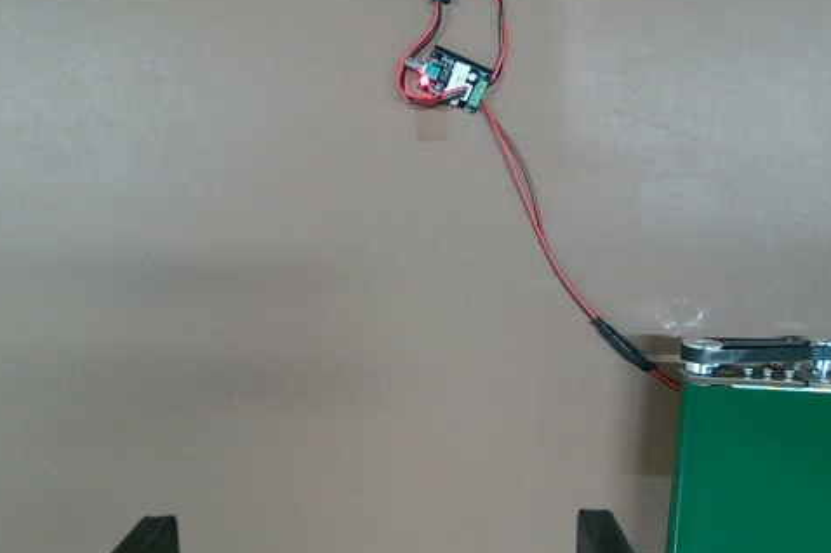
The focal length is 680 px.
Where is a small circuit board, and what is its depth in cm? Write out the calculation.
Location: (447, 73)
Opposite edges: (425, 64), (484, 94)
Size in pixels = sqrt((484 - 425)**2 + (94 - 64)**2) = 66 px
Physical size ~ 5.0 cm
Distance from the camera = focal length * physical size / size in pixels = 680 * 5.0 / 66 = 51.5 cm
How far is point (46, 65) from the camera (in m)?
0.529
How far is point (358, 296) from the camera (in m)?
0.543
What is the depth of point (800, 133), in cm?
50.7
